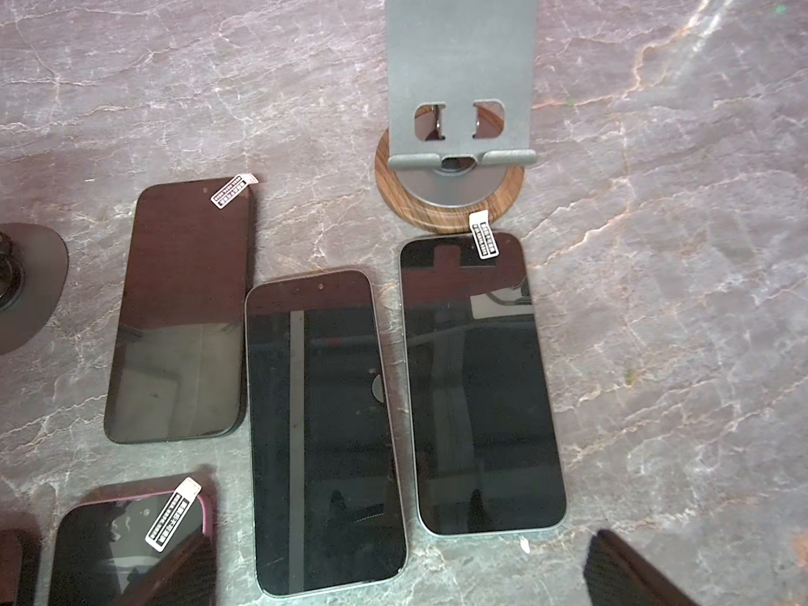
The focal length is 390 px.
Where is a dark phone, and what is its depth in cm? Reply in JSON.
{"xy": [326, 497], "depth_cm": 18.6}
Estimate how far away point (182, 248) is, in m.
0.229
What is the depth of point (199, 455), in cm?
20.1
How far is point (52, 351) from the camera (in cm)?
22.1
